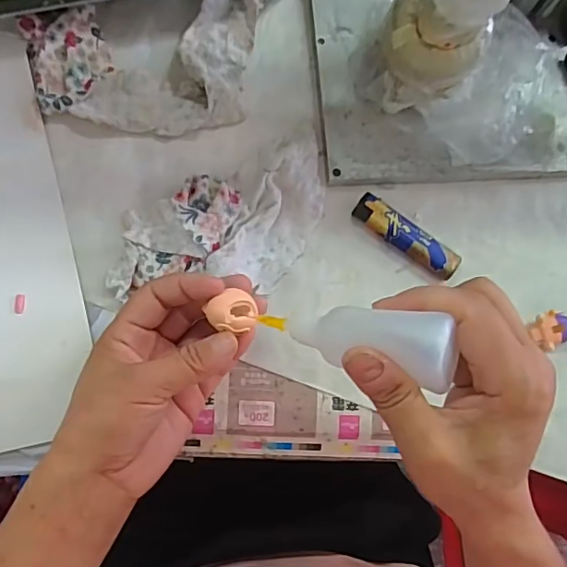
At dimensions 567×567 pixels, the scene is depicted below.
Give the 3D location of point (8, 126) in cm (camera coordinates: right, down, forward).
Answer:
(-18.1, -9.9, 36.3)

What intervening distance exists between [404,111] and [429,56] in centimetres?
3.9

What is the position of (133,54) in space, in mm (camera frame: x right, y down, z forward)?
(-103, -151, 386)

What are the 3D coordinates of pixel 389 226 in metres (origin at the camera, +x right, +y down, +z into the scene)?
(0.071, -0.035, 0.372)

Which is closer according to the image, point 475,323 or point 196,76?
point 475,323

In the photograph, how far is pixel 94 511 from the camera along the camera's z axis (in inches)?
10.53

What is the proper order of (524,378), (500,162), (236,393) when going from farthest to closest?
(500,162) > (236,393) > (524,378)

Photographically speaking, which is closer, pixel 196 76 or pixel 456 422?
pixel 456 422

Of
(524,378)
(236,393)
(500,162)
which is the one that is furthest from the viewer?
(500,162)

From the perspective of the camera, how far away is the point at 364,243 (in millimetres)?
380

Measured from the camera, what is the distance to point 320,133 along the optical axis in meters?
0.389

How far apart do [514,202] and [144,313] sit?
0.273 meters

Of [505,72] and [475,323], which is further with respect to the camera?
[505,72]

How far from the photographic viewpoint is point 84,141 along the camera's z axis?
1.206 feet

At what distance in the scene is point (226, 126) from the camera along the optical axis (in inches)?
15.29

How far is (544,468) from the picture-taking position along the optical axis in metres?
0.351

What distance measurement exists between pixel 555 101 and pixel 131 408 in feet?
1.205

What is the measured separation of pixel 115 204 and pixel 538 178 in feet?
0.977

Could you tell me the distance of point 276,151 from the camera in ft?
1.239

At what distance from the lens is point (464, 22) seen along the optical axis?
32.5 centimetres

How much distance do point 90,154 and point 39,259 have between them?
3.08 inches

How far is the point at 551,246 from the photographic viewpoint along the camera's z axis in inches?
15.51

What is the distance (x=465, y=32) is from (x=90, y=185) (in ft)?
0.809
